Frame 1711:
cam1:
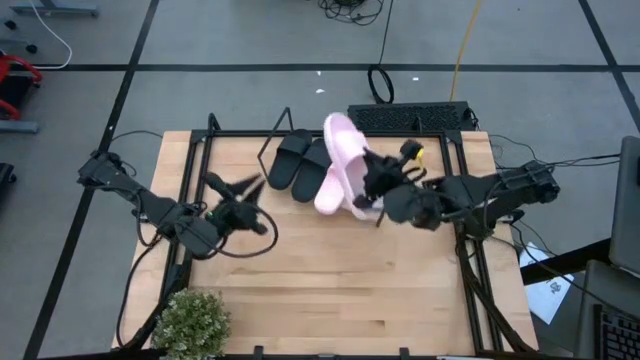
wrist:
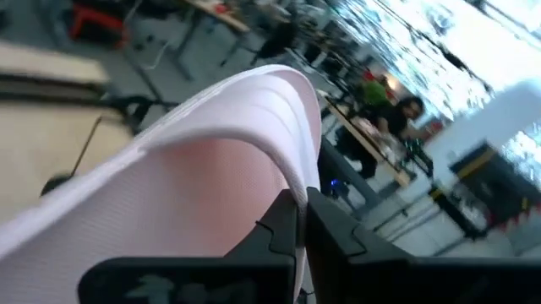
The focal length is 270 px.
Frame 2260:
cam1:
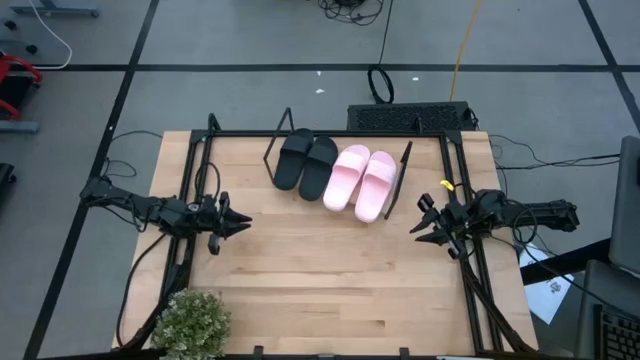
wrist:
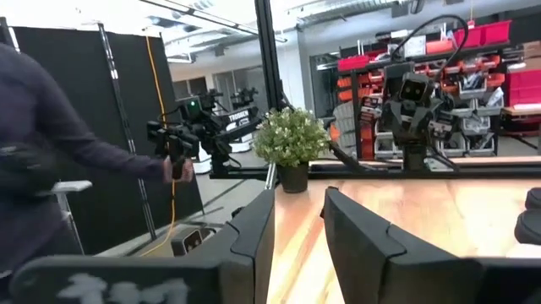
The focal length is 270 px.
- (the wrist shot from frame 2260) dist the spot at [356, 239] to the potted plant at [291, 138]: 0.57 meters
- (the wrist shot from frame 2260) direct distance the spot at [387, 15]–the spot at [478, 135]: 3.52 meters
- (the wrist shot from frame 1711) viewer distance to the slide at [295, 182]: 0.09 meters
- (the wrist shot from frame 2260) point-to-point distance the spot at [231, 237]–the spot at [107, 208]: 2.53 meters
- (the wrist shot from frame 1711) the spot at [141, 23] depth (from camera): 3.17 meters
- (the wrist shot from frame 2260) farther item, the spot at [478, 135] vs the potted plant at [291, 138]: the spot at [478, 135]
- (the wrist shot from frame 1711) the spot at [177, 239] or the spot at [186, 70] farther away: the spot at [186, 70]
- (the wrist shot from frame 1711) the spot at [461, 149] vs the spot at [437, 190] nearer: the spot at [437, 190]
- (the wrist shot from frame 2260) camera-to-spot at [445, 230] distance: 0.45 meters
